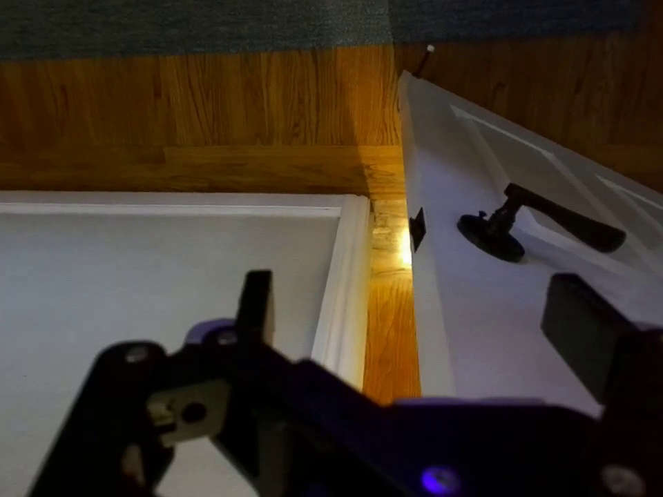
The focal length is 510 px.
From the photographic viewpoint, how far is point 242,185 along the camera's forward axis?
154.7 centimetres

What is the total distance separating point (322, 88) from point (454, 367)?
1.22m

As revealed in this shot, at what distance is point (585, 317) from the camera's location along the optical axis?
0.459ft

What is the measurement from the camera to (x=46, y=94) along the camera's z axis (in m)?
1.48

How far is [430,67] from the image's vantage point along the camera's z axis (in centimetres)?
129.6

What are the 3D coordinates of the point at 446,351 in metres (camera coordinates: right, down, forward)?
(0.066, 0.059, 0.292)

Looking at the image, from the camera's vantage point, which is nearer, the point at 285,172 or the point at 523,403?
the point at 523,403

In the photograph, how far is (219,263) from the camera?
1174 millimetres

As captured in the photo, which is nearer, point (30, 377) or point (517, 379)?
point (517, 379)

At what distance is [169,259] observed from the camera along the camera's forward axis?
3.911 feet

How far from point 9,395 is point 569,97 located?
4.482ft

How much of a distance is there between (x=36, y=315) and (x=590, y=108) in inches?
53.75

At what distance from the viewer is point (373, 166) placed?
147.0cm

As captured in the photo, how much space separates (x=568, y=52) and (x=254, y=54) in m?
0.79

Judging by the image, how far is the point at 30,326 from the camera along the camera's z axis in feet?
3.15

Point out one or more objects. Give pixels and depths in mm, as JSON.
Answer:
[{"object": "handle", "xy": [563, 214], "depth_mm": 455}]

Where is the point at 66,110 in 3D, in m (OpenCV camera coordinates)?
(-0.791, -0.413, 1.493)
